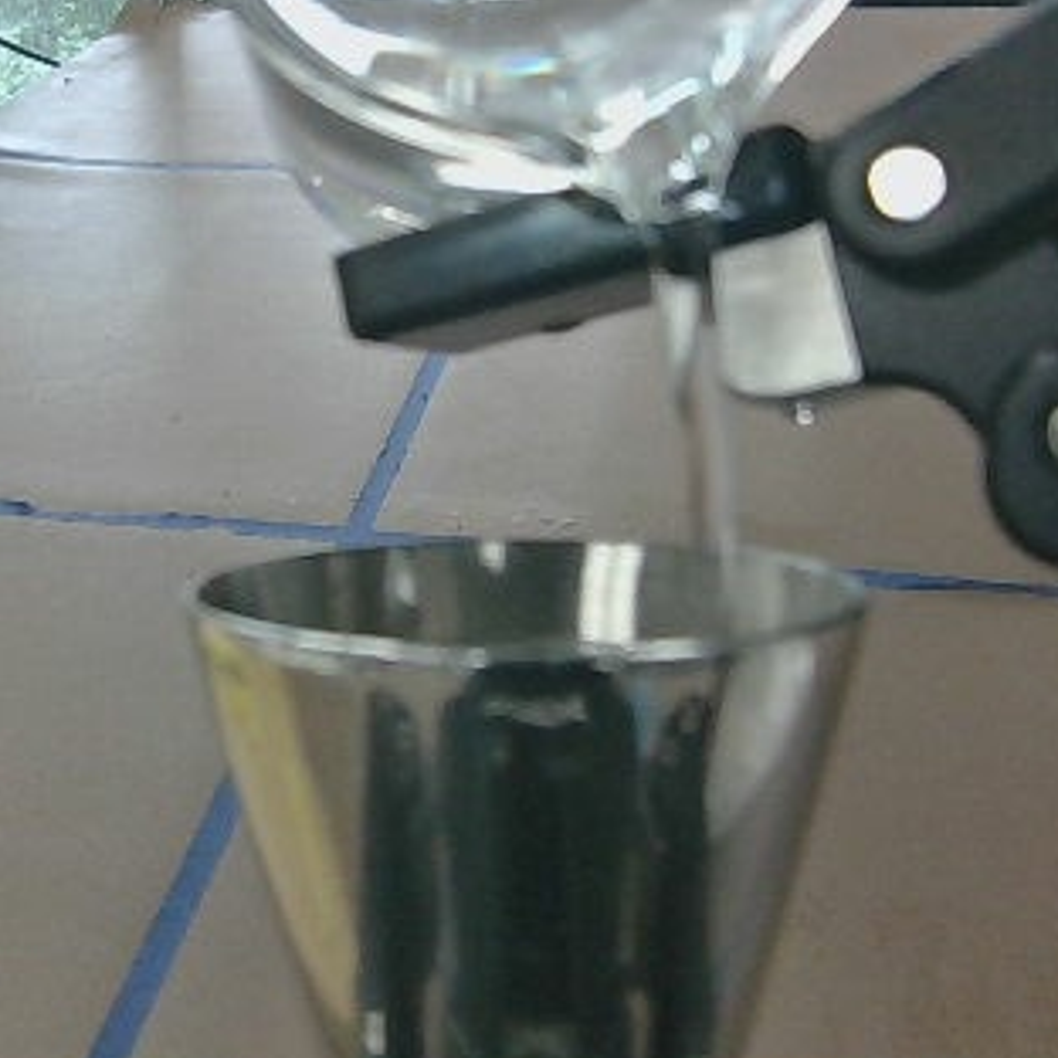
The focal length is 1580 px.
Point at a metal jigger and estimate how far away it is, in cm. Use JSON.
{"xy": [534, 818], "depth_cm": 18.5}
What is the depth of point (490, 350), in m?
0.723
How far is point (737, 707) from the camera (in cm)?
19.0
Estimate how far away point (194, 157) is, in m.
1.009
